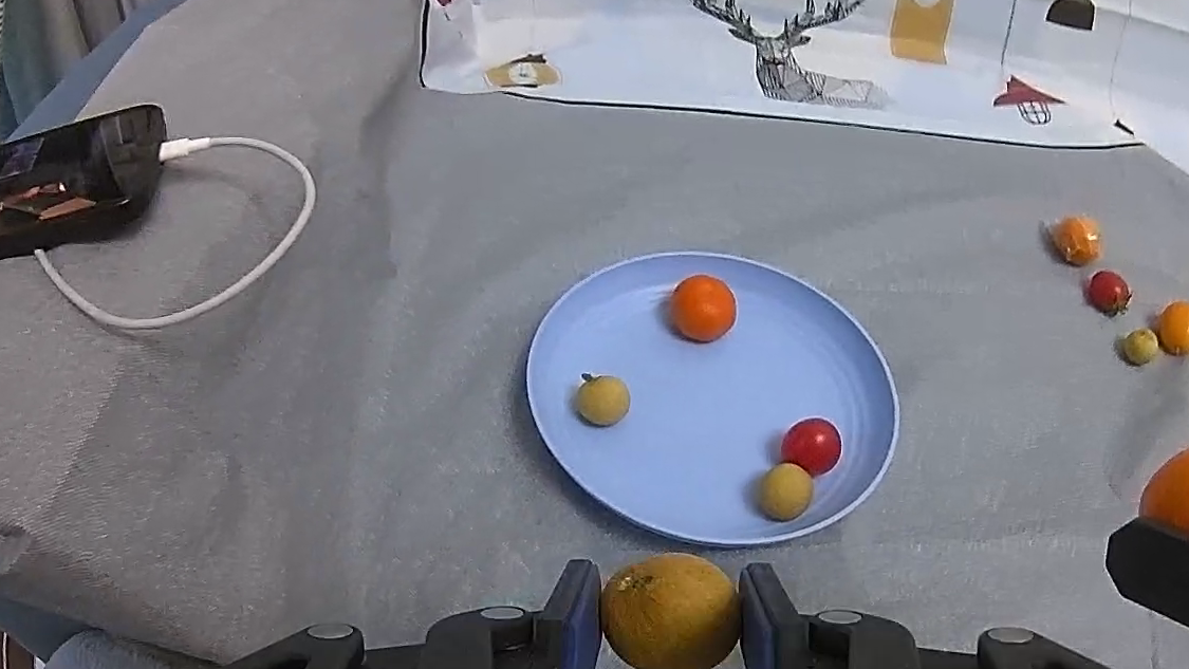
**Question:** If this image loads line by line from the bottom up, which of the yellow-brown fruit near (671, 615) or the red tomato near (811, 446) appears on screen first?
**Answer:** the yellow-brown fruit

**Question:** From the camera's viewpoint, on which side of the red tomato near (811, 446) is the black phone near (11, 200) not located: right or left?
**Answer:** right

**Question:** From the camera's view, which side of the yellow-brown fruit near (671, 615) should you push, left or right, to slide it toward the black phone near (11, 200)?
**Answer:** right

**Question:** If a grayscale depth render shows close things white and distant things black, which would be whiter, the yellow-brown fruit near (671, 615) or the black phone near (11, 200)?
**Answer:** the yellow-brown fruit

**Question:** In a selfie-style mirrored version of this photo, is the red tomato near (811, 446) on the right side?
**Answer:** no

**Question:** To photograph it on a seamless paper sweep, which of the blue plate near (592, 340) or the orange fruit near (703, 305) would need the longer sheet?
**Answer:** the blue plate

